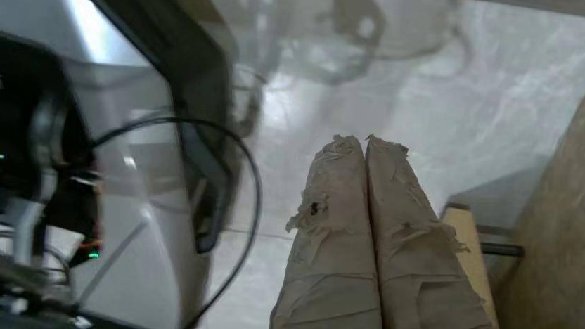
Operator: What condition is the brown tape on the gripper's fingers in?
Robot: The brown tape is torn and ragged, with loose bits sticking out.
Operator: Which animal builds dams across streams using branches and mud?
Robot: The beaver
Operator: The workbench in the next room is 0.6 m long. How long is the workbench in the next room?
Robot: The workbench is 0.6 m long.
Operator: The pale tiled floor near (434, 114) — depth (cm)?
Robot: 64.3 centimetres
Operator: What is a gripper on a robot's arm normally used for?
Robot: Grasping and holding objects
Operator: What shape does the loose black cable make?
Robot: The black cable bends in a wide curve.
